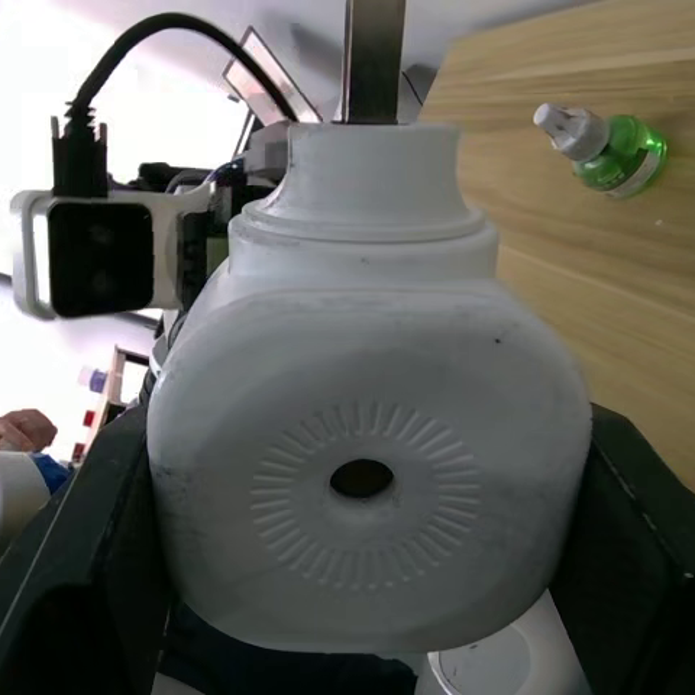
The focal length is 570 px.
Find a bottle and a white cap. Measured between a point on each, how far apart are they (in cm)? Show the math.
Bottle: pixel (616, 152), depth ≈ 32.2 cm
White cap: pixel (578, 131), depth ≈ 31.7 cm
Offset in the image plane ≈ 2.7 cm
Depth offset = 32.2 − 31.7 = 0.5 cm
Total distance = √(offset in the image plane² + depth offset²) = √(2.7² + 0.5²) = 2.7 cm
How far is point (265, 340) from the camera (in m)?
0.064
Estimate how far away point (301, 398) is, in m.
0.067
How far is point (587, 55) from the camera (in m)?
0.412
